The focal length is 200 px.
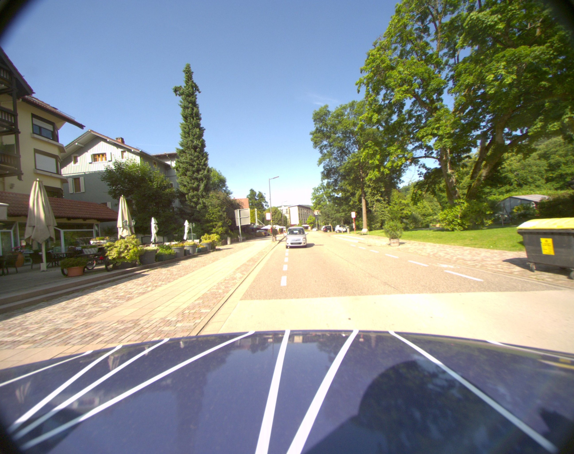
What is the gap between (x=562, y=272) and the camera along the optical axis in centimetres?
501

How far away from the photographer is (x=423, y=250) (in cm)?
1126

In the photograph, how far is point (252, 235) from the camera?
36005mm

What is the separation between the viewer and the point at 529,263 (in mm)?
5670

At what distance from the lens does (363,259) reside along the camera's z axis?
9.90 m

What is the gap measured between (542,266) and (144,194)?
26.2m

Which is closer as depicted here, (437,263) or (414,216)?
(437,263)

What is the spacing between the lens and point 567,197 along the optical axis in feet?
64.1

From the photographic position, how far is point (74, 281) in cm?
709

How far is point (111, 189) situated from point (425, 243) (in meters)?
31.8

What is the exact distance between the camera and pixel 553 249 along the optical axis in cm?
509

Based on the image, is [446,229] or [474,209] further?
[446,229]

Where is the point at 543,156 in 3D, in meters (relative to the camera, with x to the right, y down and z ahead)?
(74.70, -21.35, 59.00)

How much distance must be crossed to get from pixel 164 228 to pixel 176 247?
11301mm

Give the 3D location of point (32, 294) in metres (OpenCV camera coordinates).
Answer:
(-7.01, 1.79, 5.52)

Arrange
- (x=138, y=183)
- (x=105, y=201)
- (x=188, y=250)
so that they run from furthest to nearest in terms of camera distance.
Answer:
(x=105, y=201), (x=138, y=183), (x=188, y=250)

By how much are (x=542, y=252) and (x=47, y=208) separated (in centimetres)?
1818

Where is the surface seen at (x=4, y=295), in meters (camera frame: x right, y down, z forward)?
(-7.84, 1.84, 5.58)

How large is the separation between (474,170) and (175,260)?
79.3 feet

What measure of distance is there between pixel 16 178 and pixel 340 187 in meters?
35.7

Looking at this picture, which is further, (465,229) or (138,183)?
(138,183)

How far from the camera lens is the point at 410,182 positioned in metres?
46.4

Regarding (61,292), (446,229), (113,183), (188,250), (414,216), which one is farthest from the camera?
(414,216)
